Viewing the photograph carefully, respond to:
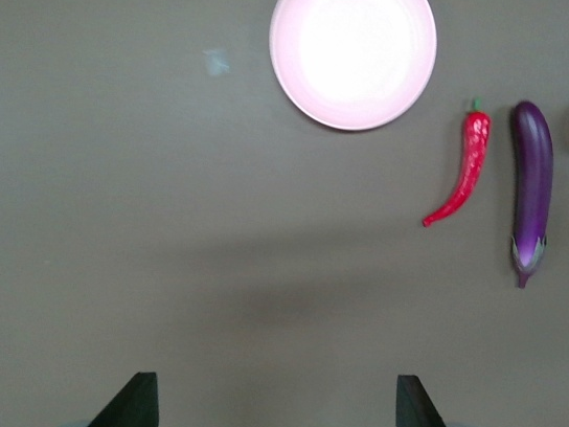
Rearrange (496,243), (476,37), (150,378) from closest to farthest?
(150,378) < (476,37) < (496,243)

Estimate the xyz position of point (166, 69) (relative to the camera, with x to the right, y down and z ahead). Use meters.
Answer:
(-0.146, -0.178, 0.517)

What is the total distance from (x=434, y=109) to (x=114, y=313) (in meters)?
0.514

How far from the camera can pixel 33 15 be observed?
509 millimetres

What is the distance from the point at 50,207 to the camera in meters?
0.547

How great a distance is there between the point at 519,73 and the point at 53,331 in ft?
2.359

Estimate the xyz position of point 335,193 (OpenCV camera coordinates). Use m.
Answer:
(0.068, -0.027, 0.539)

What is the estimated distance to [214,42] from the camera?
0.511m

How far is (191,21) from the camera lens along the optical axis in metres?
0.507

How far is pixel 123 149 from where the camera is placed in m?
0.533

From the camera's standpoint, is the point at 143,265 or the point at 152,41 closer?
the point at 152,41

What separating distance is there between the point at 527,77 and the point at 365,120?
0.222 metres

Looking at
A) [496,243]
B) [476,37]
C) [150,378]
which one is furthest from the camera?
[496,243]

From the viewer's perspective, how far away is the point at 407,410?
0.420 ft

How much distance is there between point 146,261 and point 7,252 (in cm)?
18.5

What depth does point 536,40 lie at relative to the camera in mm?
505

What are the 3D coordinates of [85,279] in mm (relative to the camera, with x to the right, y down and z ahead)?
(-272, 91, 562)

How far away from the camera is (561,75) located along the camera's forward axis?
0.512m

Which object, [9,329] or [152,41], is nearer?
[152,41]

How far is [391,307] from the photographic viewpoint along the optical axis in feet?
1.849

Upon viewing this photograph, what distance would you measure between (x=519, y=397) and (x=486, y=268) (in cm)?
21.6

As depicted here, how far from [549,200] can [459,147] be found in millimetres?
137

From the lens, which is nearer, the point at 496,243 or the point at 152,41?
the point at 152,41
